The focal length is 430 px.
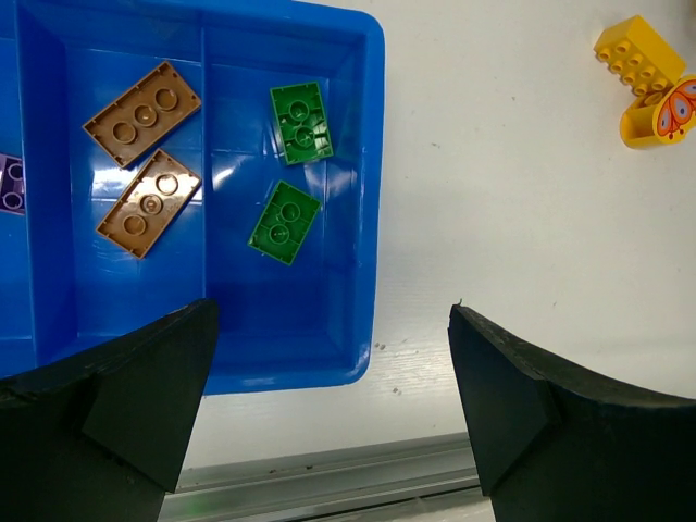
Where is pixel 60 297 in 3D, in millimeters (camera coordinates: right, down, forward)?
(-165, 19, 243)

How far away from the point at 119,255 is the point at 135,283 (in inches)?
0.81

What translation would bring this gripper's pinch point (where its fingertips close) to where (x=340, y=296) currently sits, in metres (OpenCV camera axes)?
(0.002, 0.003, 0.114)

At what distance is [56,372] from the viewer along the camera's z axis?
0.083 metres

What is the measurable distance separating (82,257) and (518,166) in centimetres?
32.4

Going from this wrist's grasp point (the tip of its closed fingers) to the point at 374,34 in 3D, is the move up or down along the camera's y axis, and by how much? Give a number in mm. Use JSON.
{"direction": "up", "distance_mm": 135}

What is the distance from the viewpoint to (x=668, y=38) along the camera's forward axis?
14.57 inches

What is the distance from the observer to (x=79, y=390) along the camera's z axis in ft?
0.248

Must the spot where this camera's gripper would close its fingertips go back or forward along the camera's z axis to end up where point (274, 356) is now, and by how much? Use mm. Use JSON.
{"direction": "forward", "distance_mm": 106}

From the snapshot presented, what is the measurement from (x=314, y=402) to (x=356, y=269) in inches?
5.59

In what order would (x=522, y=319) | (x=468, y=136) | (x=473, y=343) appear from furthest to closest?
(x=522, y=319) > (x=468, y=136) > (x=473, y=343)

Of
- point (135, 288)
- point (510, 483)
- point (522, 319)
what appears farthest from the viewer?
point (522, 319)

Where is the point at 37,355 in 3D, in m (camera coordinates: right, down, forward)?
(-0.159, 0.046, 0.216)

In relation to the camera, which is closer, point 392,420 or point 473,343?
point 473,343

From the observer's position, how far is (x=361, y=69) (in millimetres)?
224

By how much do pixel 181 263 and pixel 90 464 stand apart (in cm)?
21.4

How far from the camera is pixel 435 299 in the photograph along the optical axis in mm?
342

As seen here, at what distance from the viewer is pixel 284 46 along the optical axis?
9.35 inches

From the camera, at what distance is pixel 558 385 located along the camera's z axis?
0.076 m

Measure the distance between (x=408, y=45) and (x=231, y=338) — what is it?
0.800 feet

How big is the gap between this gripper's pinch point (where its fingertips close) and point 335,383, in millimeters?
103

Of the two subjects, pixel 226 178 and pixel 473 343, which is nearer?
pixel 473 343

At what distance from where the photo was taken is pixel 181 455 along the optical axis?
120 mm

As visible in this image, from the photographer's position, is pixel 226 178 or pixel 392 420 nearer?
pixel 226 178

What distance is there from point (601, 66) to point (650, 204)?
0.134 metres

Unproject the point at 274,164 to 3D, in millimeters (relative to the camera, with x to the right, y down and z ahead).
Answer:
(-49, -67, 287)

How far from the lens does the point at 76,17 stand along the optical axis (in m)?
0.210
